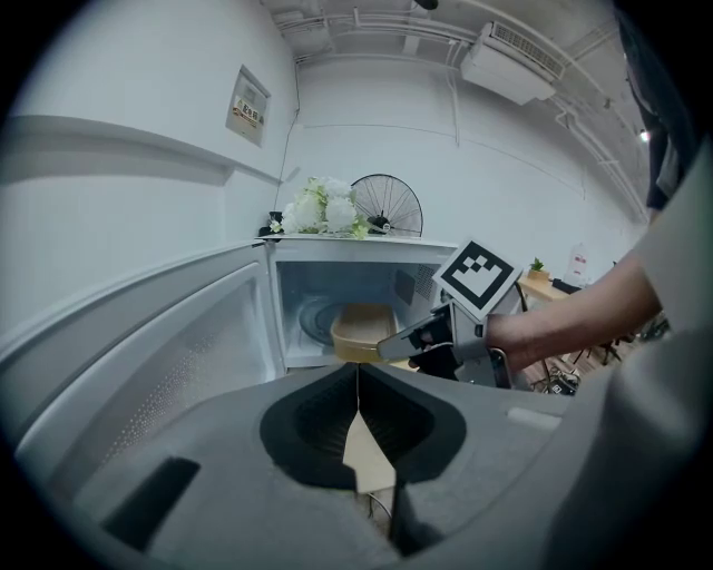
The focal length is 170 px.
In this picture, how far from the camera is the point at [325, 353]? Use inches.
12.2 inches
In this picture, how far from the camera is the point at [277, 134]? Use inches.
47.2 inches
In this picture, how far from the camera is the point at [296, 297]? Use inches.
19.0 inches
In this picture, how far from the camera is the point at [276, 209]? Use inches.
62.4 inches
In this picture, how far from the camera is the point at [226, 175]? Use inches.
35.7 inches
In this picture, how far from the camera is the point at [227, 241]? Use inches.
41.2 inches
